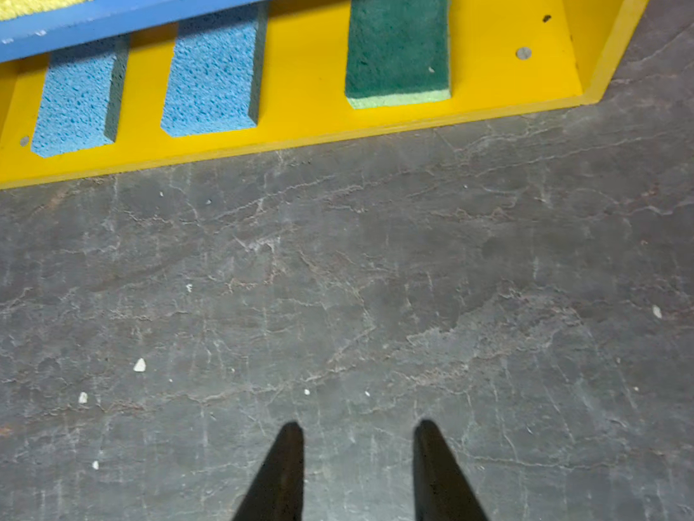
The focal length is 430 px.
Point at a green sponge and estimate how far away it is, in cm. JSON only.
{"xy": [399, 1], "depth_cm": 29.9}
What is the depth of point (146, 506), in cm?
26.9
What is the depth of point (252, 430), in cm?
26.7
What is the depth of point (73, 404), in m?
0.305
